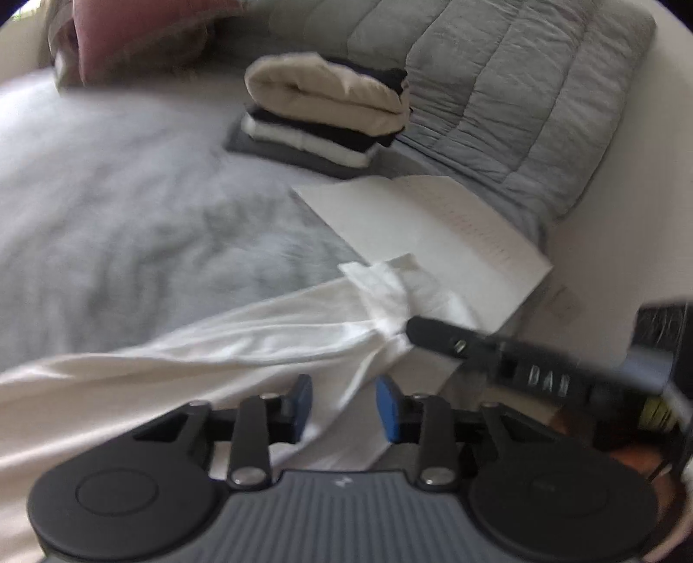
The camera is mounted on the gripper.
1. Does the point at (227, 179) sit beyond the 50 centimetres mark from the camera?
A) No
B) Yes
A
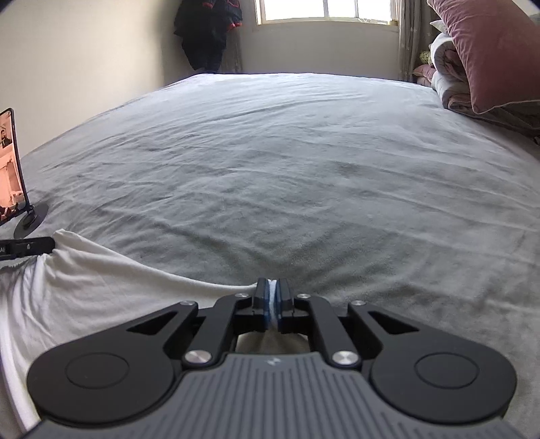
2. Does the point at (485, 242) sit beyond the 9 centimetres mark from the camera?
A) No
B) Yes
B
